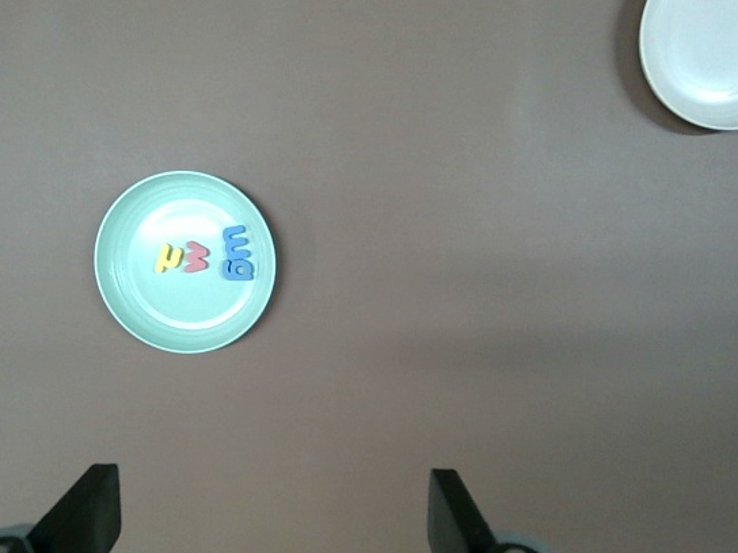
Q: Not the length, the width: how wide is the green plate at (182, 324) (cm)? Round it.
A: Around 20 centimetres
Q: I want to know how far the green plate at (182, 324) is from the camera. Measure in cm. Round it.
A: Around 60 centimetres
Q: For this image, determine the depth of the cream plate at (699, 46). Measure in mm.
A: Around 545 millimetres
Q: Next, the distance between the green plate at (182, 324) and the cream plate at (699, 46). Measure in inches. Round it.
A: Around 25 inches
